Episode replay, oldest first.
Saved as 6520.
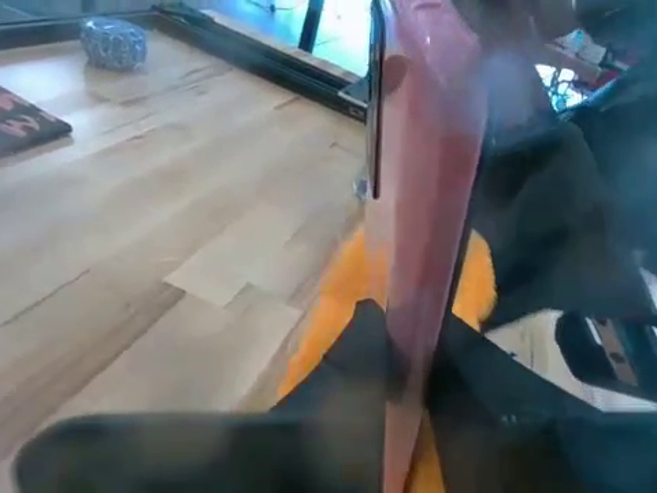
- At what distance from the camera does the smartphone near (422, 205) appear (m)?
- 0.067 metres
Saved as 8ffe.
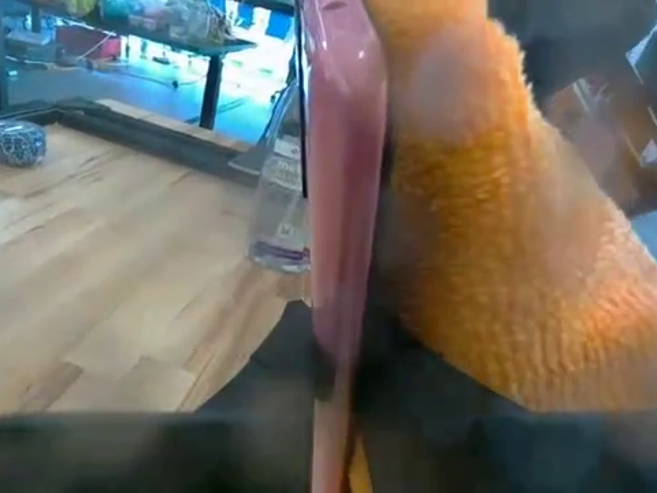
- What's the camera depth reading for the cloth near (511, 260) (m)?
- 0.090 metres
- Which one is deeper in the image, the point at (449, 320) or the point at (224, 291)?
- the point at (224, 291)
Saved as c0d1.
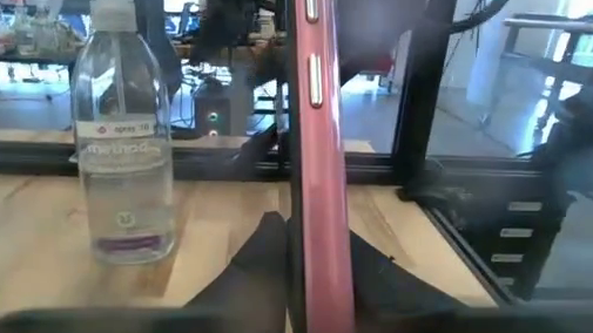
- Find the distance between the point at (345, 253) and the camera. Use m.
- 0.068 metres
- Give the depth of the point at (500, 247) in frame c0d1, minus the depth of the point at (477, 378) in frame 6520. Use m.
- 0.505 metres
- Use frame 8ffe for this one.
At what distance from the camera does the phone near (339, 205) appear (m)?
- 0.072 metres
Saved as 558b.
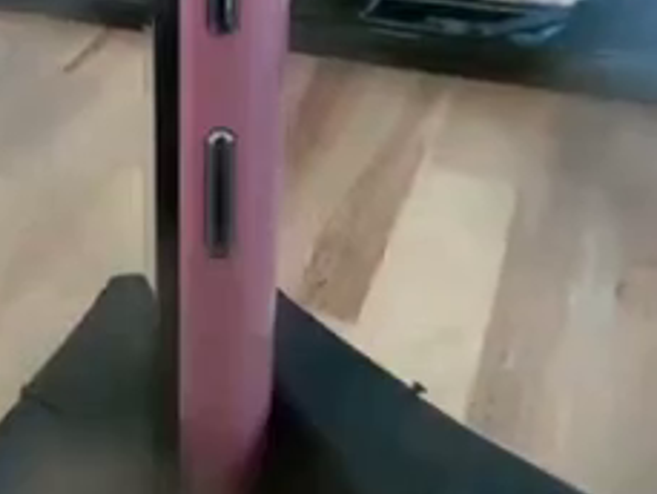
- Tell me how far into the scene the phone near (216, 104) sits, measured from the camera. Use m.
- 0.070 metres
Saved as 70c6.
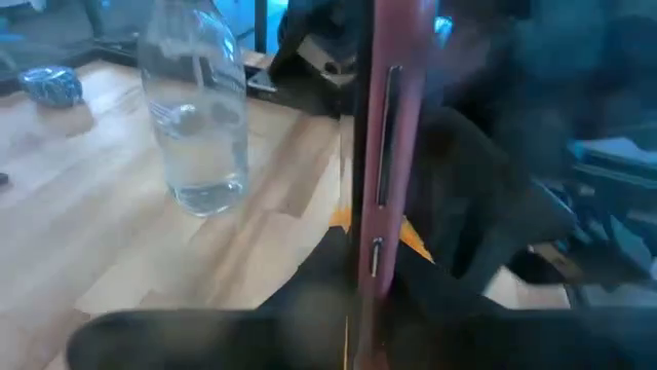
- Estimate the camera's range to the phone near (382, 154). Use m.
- 0.070 metres
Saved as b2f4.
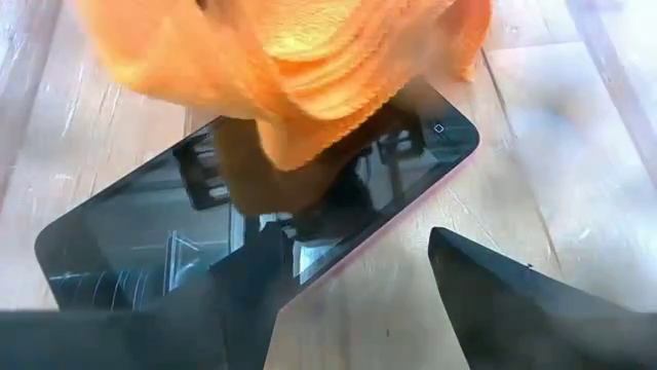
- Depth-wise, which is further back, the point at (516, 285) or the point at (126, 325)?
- the point at (516, 285)
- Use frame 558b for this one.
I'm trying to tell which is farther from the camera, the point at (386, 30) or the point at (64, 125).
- the point at (386, 30)
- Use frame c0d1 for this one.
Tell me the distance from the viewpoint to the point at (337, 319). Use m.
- 0.065 metres
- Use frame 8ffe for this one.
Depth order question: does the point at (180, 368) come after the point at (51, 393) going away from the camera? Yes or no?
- yes
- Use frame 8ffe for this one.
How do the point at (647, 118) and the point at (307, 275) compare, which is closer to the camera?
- the point at (647, 118)
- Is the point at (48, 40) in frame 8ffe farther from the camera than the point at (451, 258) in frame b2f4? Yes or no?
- yes
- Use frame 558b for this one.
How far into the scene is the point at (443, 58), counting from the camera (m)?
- 0.591 metres
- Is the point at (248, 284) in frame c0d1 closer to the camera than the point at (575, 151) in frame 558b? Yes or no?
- yes
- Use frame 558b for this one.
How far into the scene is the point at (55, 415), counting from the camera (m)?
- 0.070 metres
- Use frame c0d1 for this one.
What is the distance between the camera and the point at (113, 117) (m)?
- 0.293 metres
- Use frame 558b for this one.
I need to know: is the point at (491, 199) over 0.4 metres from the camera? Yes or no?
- yes
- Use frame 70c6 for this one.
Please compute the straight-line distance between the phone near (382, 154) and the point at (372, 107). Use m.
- 0.010 metres
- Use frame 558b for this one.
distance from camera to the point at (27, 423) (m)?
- 0.068 metres
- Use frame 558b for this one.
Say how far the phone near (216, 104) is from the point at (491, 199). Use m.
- 0.423 metres
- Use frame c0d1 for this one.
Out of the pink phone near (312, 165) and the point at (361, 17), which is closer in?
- the pink phone near (312, 165)
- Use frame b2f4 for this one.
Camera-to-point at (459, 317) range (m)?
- 0.088 metres
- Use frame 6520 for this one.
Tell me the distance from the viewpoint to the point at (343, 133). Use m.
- 0.599 metres
